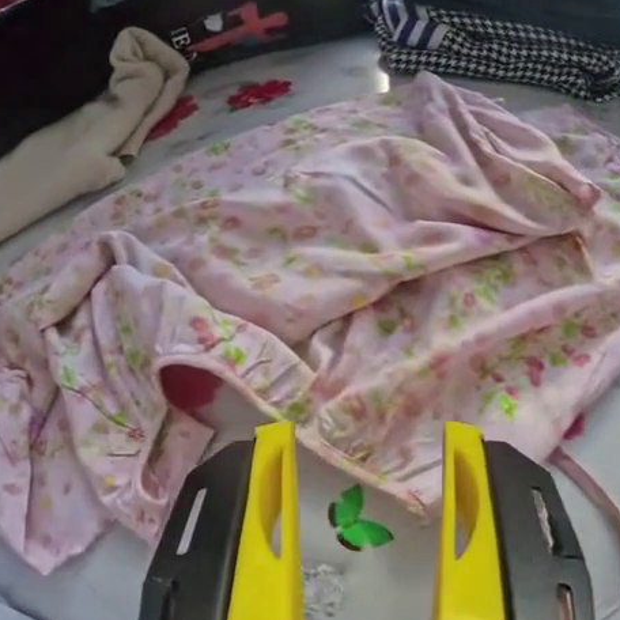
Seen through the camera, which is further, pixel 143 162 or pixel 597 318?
pixel 143 162

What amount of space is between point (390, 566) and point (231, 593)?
0.553 ft

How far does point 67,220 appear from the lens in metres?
0.490

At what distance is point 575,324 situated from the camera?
0.778 ft

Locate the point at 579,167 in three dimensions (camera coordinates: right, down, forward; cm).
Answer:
(27.4, -17.3, 34.6)

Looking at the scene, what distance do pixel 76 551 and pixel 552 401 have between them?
37.1cm

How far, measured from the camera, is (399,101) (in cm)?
43.2

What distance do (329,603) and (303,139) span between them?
1.418ft

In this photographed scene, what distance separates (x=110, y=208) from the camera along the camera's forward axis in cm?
44.0

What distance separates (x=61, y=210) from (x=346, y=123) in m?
0.408

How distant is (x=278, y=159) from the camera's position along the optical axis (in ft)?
1.314

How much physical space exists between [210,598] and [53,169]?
67.2 centimetres

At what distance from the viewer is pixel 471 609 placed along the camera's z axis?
1.93 inches

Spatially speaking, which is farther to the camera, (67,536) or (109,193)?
(109,193)

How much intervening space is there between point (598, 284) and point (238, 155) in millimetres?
376

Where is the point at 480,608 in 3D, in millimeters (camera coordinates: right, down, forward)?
(31, 51, 49)

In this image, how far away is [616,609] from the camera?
133 mm

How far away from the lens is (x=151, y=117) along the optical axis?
56.4 cm

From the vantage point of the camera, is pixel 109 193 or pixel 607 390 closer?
pixel 607 390

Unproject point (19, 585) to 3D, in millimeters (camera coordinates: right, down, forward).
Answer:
(-281, 220, 231)

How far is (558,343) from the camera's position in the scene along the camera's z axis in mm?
233
